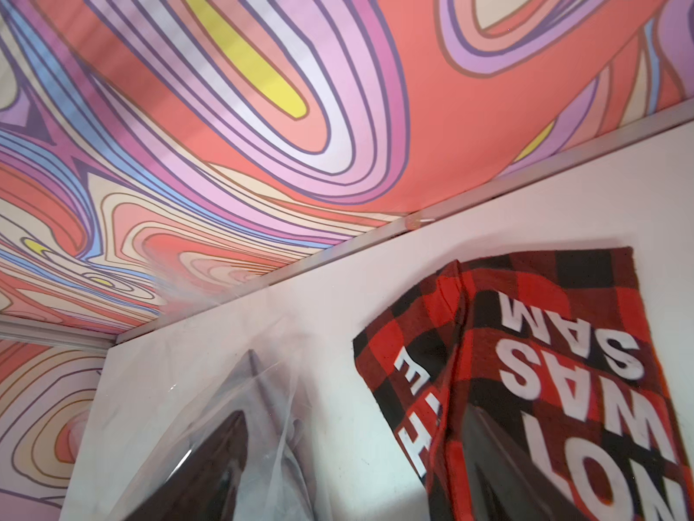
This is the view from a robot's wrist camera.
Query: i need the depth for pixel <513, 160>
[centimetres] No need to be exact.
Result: Maybe 35cm.
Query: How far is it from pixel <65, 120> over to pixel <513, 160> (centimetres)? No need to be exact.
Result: It's about 47cm.
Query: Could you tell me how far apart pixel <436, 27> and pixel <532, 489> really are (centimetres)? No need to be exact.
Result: ~28cm
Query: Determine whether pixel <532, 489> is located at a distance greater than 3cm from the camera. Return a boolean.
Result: true
